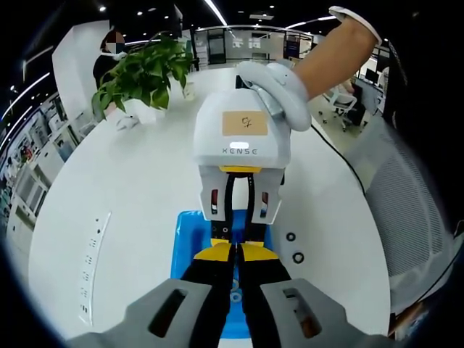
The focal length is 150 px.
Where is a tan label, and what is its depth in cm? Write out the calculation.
Location: (237, 122)
Edges: (222, 123), (266, 123)
Apparent size = 266 - 222 = 44 px
True size ≈ 2.5 cm
Distance from the camera = focal length · true size / apparent size = 150 · 2.5 / 44 = 8.5 cm
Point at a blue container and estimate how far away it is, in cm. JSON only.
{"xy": [192, 228], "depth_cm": 22.0}
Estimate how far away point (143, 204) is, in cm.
26.8
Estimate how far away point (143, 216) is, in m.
0.250
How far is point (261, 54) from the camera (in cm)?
423.4
